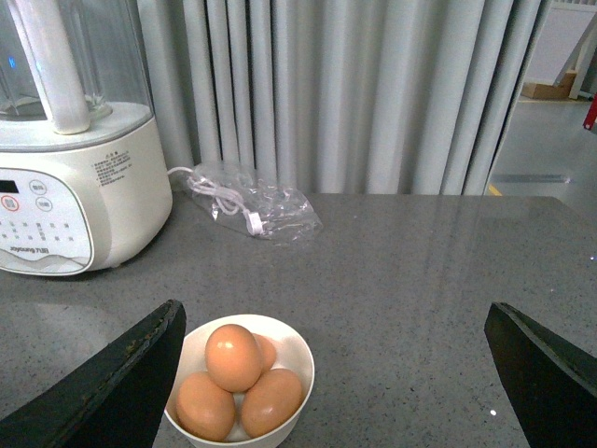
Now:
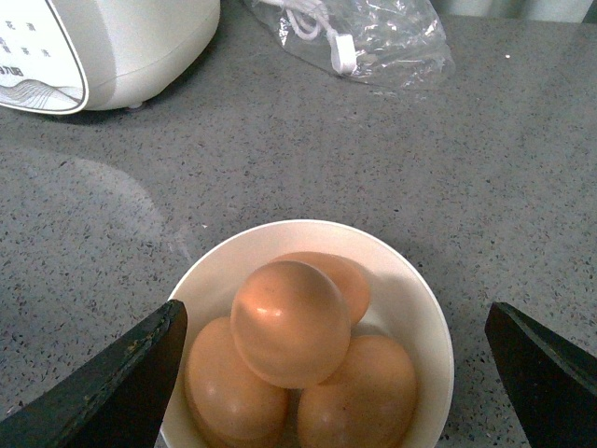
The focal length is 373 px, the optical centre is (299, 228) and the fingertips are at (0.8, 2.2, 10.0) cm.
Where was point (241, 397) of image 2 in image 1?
[210, 405]
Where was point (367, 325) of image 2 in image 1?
[275, 368]
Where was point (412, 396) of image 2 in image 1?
[299, 394]
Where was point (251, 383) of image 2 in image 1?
[215, 394]
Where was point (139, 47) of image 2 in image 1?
[127, 229]
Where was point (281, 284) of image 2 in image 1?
[228, 332]
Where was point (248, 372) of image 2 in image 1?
[214, 388]
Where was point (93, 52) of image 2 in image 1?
[101, 235]
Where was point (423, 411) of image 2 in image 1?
[302, 401]
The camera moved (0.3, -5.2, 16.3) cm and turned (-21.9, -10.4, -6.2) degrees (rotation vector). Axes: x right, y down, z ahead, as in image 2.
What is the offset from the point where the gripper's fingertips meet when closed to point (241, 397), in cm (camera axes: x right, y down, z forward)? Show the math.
Match in image 1: (210, 405)
Lens distortion: small
Corrected for the turn = (210, 405) rotated by (21.9, 10.4, 6.2) degrees = (276, 243)
Disparity in y = 243 - 397 = -154 px
Pixels from centre = 243 - 228 = 15 px
Depth = (focal length * move down - pixels from centre * move ahead) / disparity = (373 * (-5.2) - 15 * 16.3) / (-154) = (-1939.6 - 244.5) / (-154) = -2184.1 / (-154) = 14.2 cm
Right of the camera = (x - centre x) * depth / focal length = (241 - 299) * 14.2 / 373 = -2.2 cm
Down from the camera = (y - centre y) * depth / focal length = (397 - 228) * 14.2 / 373 = 6.4 cm
Offset = (right, down, depth) - fingertips = (-2.2, 6.4, 14.2) - (0.8, 2.2, 10.0) = (-3.0, 4.2, 4.2) cm
Between the fingers? no
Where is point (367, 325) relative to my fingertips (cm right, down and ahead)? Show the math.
Match in image 1: (275, 368)
Lens distortion: small
Corrected for the turn = (275, 368) rotated by (21.9, 10.4, 6.2) degrees = (336, 220)
Disparity in y = 220 - 325 = -105 px
Pixels from centre = 220 - 228 = -8 px
Depth = (focal length * move down - pixels from centre * move ahead) / disparity = (373 * (-5.2) - (-8) * 16.3) / (-105) = (-1939.6 - (-130.4)) / (-105) = -1809.2 / (-105) = 17.2 cm
Right of the camera = (x - centre x) * depth / focal length = (367 - 299) * 17.2 / 373 = 3.1 cm
Down from the camera = (y - centre y) * depth / focal length = (325 - 228) * 17.2 / 373 = 4.5 cm
Offset = (right, down, depth) - fingertips = (3.1, 4.5, 17.2) - (0.8, 2.2, 10.0) = (2.3, 2.3, 7.2) cm
Between the fingers? no
